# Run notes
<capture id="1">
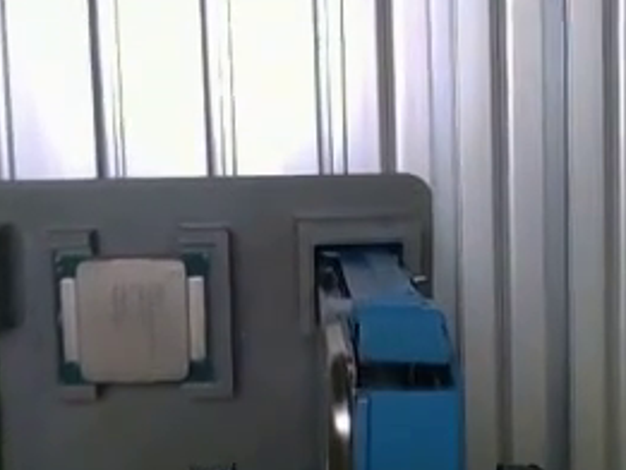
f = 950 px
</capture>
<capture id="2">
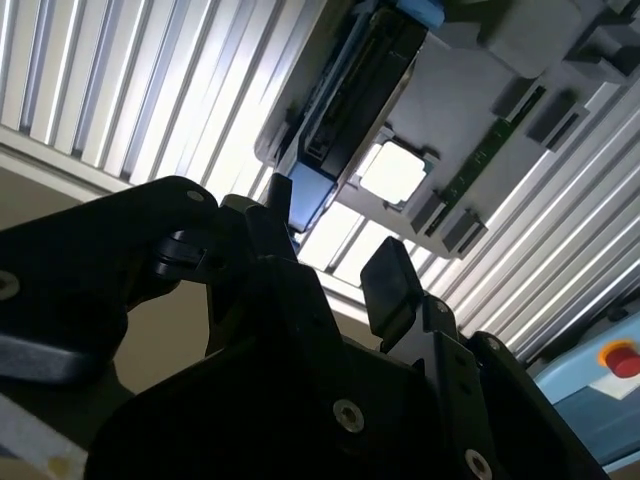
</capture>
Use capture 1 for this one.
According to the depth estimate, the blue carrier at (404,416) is 184 millimeters from the camera.
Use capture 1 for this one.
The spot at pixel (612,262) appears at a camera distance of 343 millimeters.
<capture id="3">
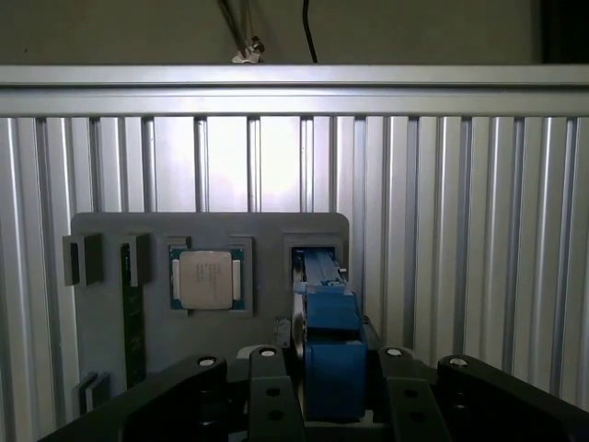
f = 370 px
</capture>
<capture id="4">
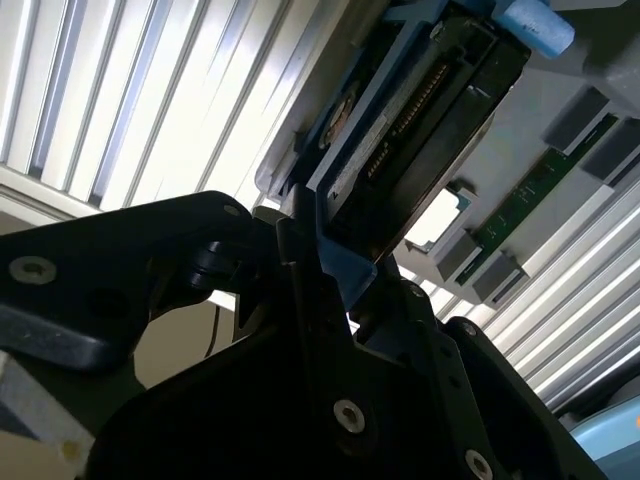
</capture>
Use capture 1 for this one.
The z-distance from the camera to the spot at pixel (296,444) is 337 millimeters.
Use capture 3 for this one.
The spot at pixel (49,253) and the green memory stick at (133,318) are 88 millimeters apart.
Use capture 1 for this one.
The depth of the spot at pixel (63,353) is 323 millimeters.
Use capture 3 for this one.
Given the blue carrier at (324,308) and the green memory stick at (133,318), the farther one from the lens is the green memory stick.
